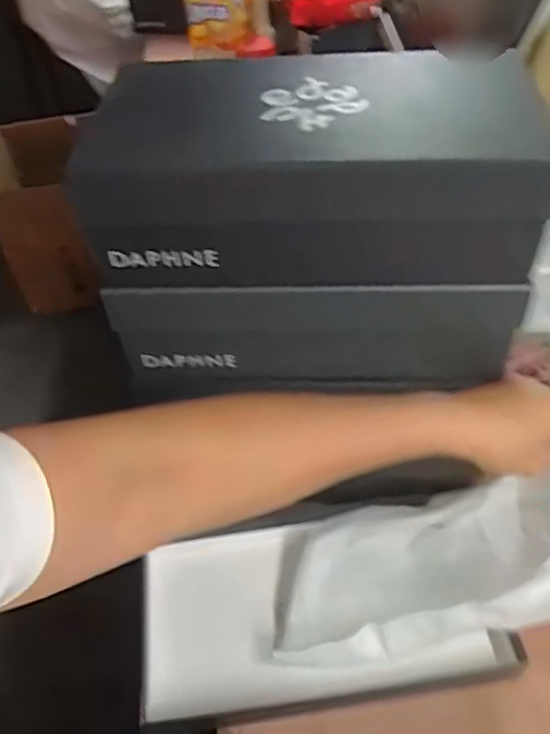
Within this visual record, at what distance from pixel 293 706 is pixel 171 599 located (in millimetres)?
125

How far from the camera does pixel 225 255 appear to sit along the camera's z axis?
0.442 meters

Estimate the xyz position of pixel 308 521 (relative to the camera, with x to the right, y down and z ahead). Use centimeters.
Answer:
(3.2, 14.6, 62.0)

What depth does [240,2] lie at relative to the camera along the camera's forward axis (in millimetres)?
1095

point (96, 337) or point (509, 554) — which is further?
point (96, 337)

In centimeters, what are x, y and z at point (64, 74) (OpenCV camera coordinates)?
(-75.3, -104.7, 231.8)

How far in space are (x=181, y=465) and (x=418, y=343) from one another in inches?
8.33

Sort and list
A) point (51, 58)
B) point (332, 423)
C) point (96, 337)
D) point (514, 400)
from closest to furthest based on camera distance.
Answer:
point (332, 423), point (514, 400), point (96, 337), point (51, 58)

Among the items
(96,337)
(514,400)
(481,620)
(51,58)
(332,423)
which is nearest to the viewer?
(332,423)

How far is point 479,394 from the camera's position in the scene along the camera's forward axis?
0.451m

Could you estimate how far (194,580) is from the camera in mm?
558

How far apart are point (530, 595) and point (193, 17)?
97.2cm

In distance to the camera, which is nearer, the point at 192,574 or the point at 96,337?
the point at 192,574

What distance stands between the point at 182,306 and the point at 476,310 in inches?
8.19

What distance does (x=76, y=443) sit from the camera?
0.342 m

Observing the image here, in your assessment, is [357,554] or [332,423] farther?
[357,554]

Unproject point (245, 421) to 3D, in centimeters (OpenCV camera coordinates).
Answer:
(-1.7, 3.2, 38.4)

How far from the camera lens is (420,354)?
1.612 ft

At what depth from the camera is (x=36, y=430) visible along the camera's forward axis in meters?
0.340

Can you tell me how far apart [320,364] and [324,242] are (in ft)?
0.367

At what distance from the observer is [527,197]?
1.276 feet

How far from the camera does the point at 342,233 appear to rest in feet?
1.373

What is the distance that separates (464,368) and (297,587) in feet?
0.759
